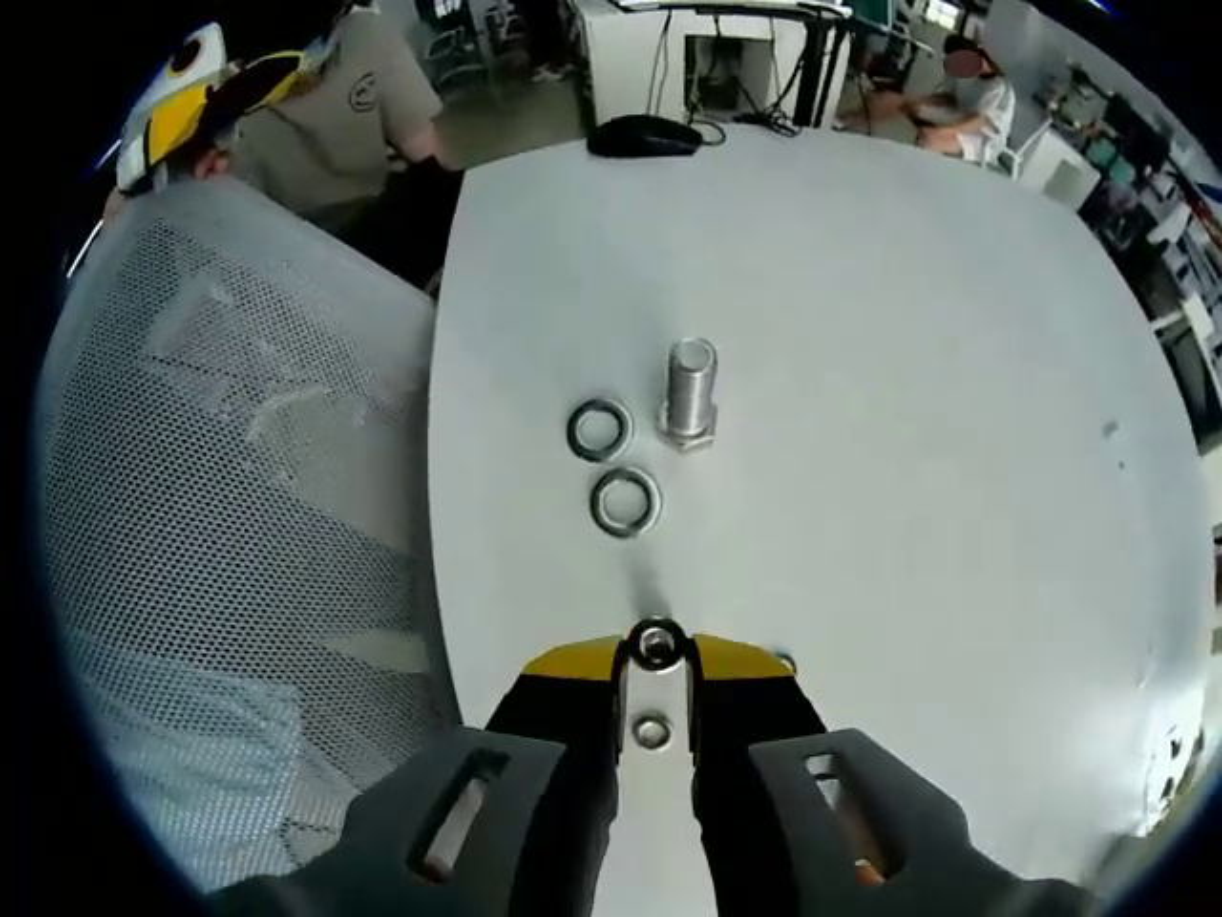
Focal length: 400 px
The white table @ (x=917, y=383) and the black mouse @ (x=648, y=132): distance (cm)? Answer in JSON. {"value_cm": 31.7}
Which is at a greater distance from the camera, the small metal washer or the threaded stud? Answer in JSON. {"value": "threaded stud"}
What's the depth to the white table (cm)? Answer in JSON. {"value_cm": 21.8}
Give your best guess for how wide the threaded stud is. [cm] Answer in JSON. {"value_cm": 1.9}
How far apart, point to point, are the small metal washer @ (x=659, y=644) and the threaded stud @ (x=690, y=392) (cm)? Answer in JSON. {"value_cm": 9.9}
